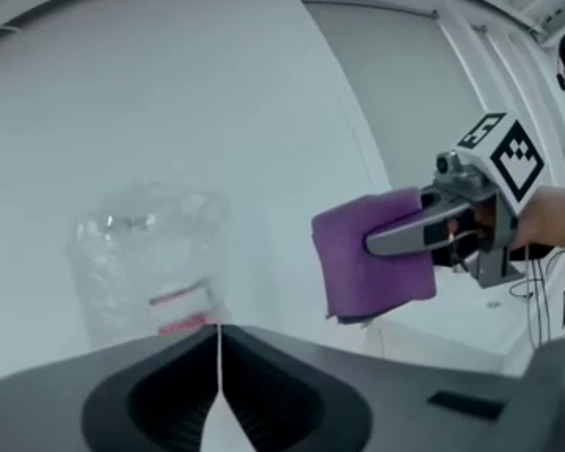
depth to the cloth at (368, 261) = 9.8 in
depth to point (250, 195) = 33.3 in
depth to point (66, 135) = 25.8 in
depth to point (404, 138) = 48.5 in
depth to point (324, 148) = 37.4 in
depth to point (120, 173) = 28.3 in
